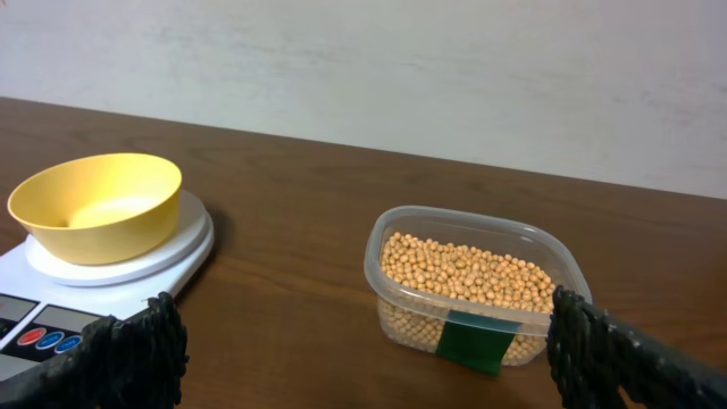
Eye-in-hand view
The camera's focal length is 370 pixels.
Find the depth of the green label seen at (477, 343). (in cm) ~26.0 cm.
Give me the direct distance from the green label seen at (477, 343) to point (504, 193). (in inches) ~12.2 in.
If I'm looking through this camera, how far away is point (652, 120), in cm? ~54.1 cm.
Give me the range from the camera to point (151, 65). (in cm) ~60.2 cm.
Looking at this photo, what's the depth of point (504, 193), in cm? ~52.2 cm.
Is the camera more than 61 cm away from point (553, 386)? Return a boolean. False
